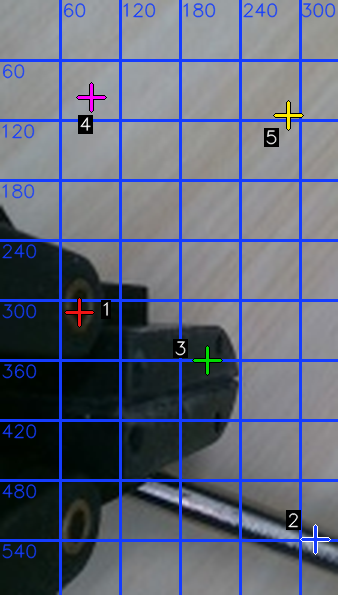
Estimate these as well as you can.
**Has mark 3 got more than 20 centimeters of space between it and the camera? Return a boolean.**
false

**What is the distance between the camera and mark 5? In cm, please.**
12.6

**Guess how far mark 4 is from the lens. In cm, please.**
12.0

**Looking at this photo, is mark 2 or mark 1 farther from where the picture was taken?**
mark 2

